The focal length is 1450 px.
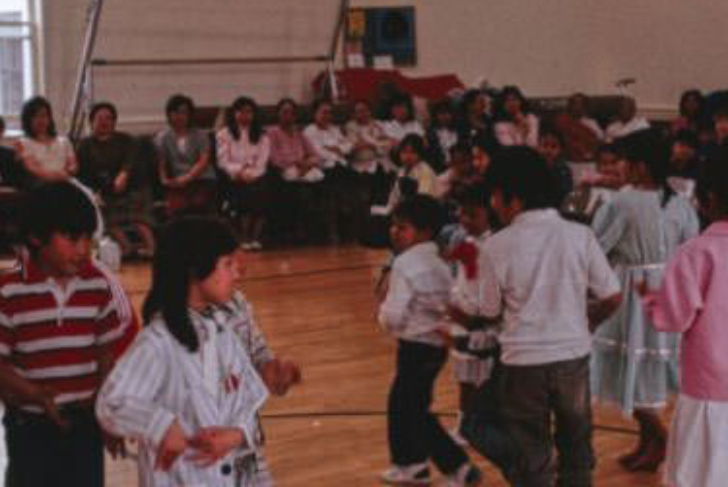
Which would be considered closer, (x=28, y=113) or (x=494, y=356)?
(x=494, y=356)

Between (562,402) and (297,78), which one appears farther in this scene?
(297,78)

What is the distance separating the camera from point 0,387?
11.9ft

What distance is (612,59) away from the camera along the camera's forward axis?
15.9 m

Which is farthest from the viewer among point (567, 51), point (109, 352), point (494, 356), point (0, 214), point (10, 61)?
point (567, 51)

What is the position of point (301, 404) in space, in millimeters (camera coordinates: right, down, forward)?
(-275, 716, 6437)

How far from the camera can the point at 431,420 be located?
16.4 ft

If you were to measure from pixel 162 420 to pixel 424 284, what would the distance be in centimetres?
174

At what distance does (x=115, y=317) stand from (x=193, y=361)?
54cm

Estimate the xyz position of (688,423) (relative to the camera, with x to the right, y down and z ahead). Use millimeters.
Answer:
(963, 536, 4253)

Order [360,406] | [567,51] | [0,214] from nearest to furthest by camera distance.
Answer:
[360,406], [0,214], [567,51]

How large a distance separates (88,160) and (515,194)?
7.61 metres

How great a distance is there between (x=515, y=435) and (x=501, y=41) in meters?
11.5

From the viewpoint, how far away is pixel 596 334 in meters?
5.42

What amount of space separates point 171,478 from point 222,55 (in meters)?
10.5

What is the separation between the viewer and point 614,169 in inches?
267

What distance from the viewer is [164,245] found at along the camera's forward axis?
3.27m

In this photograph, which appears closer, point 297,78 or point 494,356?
point 494,356

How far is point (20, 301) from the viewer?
3642 mm

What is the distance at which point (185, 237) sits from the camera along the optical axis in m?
3.26

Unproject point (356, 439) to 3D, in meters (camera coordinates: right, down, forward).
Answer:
(-0.03, 0.79, 5.82)

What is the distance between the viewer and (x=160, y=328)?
325 centimetres

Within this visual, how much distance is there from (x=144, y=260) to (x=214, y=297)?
7.86m
